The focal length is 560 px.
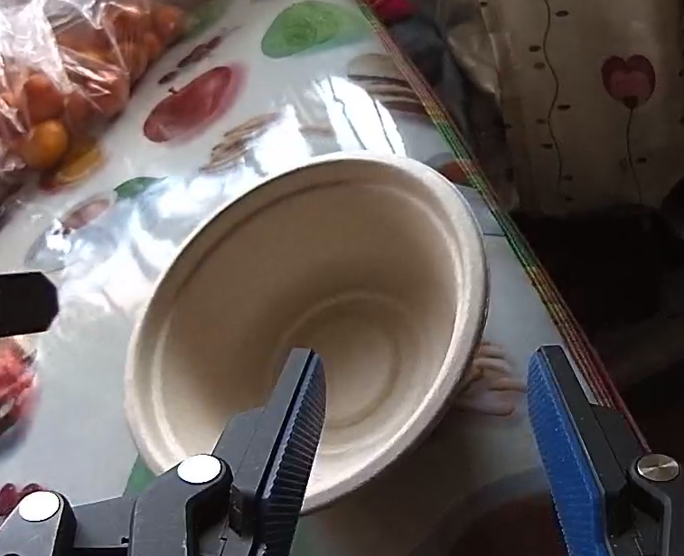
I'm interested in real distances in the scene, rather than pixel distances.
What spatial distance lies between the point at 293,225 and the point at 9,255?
0.921ft

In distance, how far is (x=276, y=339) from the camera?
8.81 inches

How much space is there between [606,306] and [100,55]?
1.724ft

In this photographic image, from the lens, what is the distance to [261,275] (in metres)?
0.221

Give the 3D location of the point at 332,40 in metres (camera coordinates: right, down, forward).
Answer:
(-0.010, -0.165, 0.366)

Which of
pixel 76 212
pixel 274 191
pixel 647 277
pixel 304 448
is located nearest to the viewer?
pixel 304 448

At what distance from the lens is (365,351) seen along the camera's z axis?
8.12 inches

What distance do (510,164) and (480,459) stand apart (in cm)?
32.9

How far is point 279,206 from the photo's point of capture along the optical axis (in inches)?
8.40

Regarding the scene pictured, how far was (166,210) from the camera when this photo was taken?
0.326 metres

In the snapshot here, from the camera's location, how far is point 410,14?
1.833ft

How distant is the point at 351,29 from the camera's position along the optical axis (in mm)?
376

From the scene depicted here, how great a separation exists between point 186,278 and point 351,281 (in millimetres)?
65

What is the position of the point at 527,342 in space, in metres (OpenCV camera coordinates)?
(0.066, 0.024, 0.191)

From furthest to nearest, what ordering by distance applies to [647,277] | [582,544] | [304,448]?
[647,277] → [304,448] → [582,544]

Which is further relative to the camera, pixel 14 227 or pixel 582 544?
pixel 14 227

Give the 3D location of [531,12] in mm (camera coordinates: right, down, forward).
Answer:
(136, -194, 357)

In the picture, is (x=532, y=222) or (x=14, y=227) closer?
(x=14, y=227)

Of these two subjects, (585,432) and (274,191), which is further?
(274,191)

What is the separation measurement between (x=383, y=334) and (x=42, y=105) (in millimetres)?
370

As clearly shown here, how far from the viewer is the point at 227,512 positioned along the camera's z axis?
79 millimetres

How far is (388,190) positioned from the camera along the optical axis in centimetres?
18.9

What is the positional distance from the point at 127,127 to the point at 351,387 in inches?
12.86
